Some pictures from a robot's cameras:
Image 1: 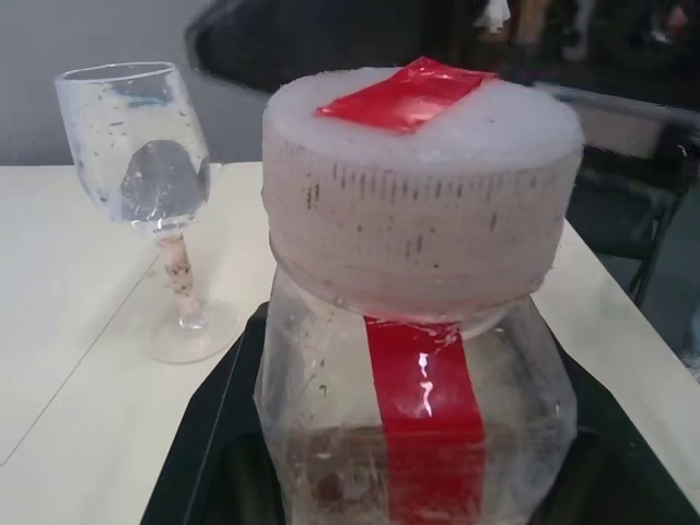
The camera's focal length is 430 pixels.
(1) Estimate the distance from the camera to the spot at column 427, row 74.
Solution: Around 6.4 cm.
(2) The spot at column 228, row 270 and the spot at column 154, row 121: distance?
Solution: Around 18.1 cm.
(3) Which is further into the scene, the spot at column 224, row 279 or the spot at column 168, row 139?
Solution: The spot at column 224, row 279.
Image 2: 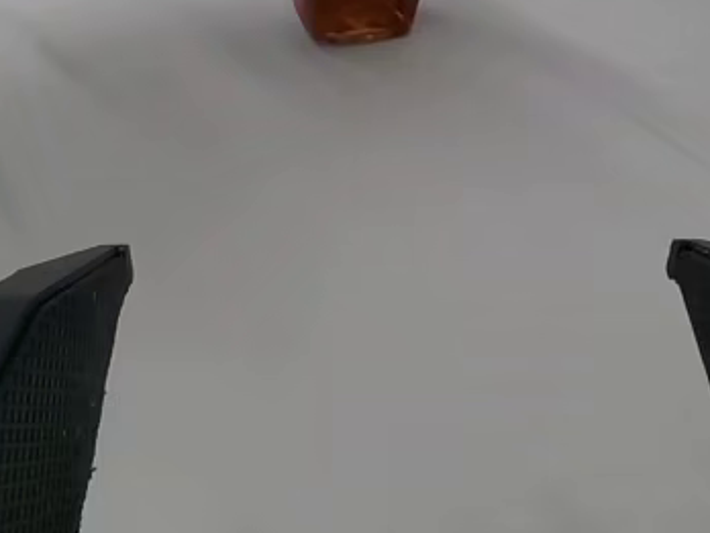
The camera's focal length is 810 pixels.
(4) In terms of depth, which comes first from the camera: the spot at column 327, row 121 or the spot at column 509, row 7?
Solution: The spot at column 327, row 121.
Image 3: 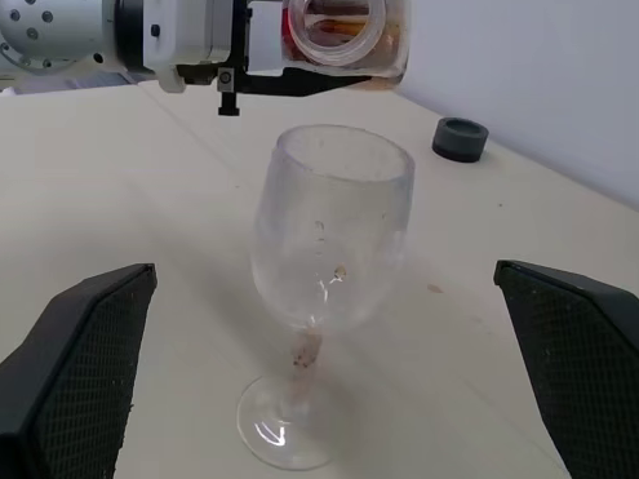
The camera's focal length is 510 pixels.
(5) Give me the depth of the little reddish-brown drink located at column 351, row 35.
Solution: Around 22.9 cm.
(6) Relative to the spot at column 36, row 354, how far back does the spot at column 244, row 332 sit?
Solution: Around 28.6 cm.
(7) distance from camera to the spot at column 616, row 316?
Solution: Around 7.6 cm.
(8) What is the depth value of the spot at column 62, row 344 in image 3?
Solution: Around 6.5 cm.
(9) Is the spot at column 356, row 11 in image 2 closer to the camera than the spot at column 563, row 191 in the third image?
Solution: Yes.
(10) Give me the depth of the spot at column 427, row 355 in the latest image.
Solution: Around 36.2 cm.
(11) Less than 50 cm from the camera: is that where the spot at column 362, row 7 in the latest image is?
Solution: Yes.
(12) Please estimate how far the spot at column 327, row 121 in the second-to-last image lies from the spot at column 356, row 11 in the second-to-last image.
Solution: Around 6.7 cm.
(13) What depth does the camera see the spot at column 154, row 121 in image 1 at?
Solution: Around 21.7 cm.
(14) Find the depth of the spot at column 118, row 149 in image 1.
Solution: Around 21.4 cm.
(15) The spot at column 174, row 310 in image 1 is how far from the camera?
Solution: Around 33.8 cm.
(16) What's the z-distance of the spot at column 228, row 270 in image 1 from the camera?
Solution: Around 38.0 cm.
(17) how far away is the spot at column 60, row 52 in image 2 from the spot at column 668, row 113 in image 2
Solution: Around 27.0 cm.
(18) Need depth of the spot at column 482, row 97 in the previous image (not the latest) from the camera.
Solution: Around 34.2 cm.
